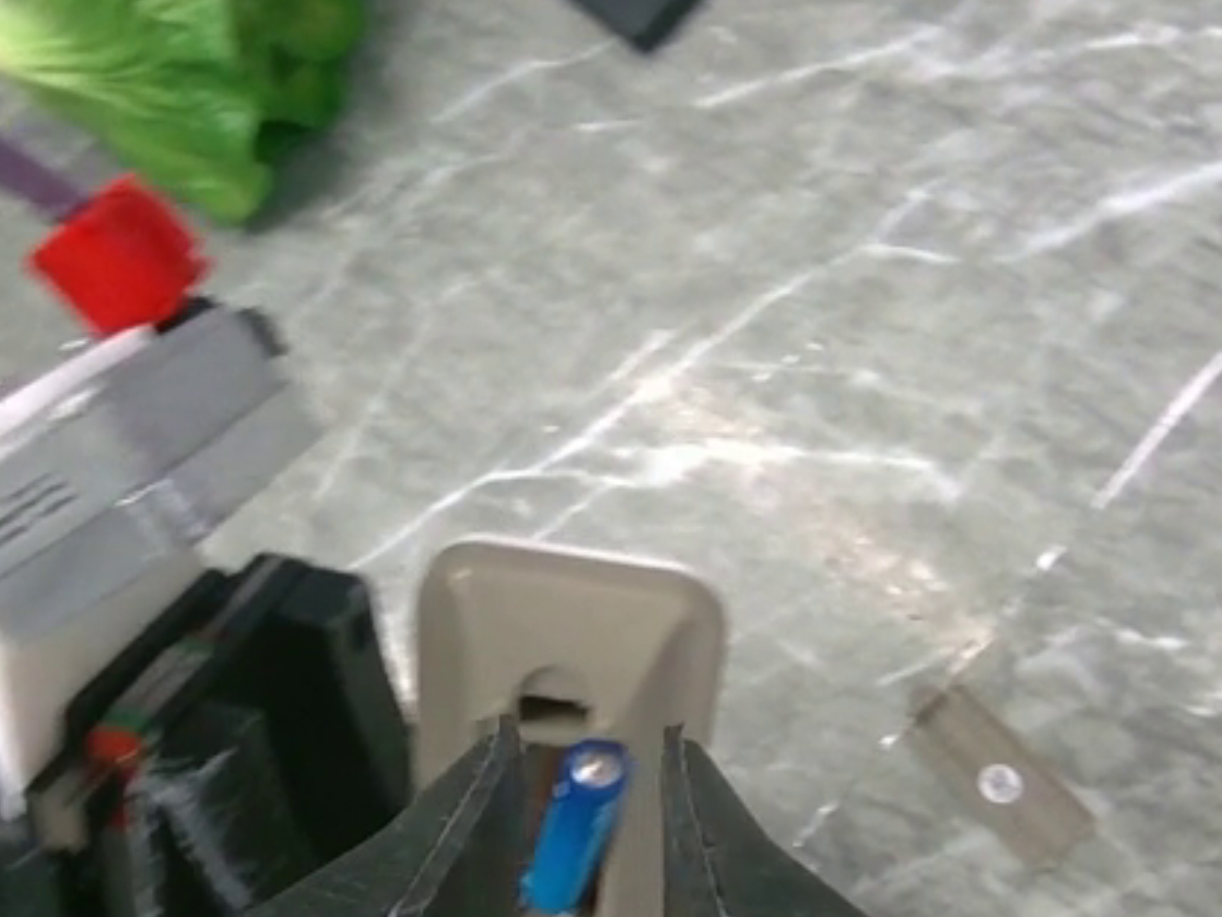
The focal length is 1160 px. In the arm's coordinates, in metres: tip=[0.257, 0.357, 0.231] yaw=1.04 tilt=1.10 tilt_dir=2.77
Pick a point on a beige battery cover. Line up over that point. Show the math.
Beige battery cover: at (577, 642)
Going straight down, the gripper lands at: (837, 816)
Offset right in the image ≈ -0.009 m
Offset up in the image ≈ 0.020 m
Image right, in the arm's axes = (cos(yaw), sin(yaw)) = (cos(1.04), sin(1.04)) = (0.506, 0.862)
Image up, in the arm's axes = (-sin(yaw), cos(yaw)) = (-0.862, 0.506)
Move = offset right × image right + offset up × image up = -0.009 × (0.506, 0.862) + 0.020 × (-0.862, 0.506) = (-0.022, 0.002) m
Target = tip + move = (0.257, 0.357) + (-0.022, 0.002) = (0.235, 0.359) m
Distance to move = √((-0.022)² + 0.002²) = 0.022 m
Lined up before the move (within 0.02 m)? 0.022 ≥ 0.02, so no
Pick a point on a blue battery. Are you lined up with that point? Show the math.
Blue battery: at (594, 771)
Going straight down, the gripper lands at: (837, 816)
Offset right in the image ≈ -0.009 m
Offset up in the image ≈ 0.002 m
Image right, in the arm's axes = (cos(yaw), sin(yaw)) = (cos(1.04), sin(1.04)) = (0.506, 0.862)
Image up, in the arm's axes = (-sin(yaw), cos(yaw)) = (-0.862, 0.506)
Move = offset right × image right + offset up × image up = -0.009 × (0.506, 0.862) + 0.002 × (-0.862, 0.506) = (-0.006, -0.007) m
Target = tip + move = (0.257, 0.357) + (-0.006, -0.007) = (0.251, 0.350) m
Distance to move = √((-0.006)² + (-0.007)²) = 0.009 m
Lined up (within 0.02 m)? 0.009 < 0.02, so yes
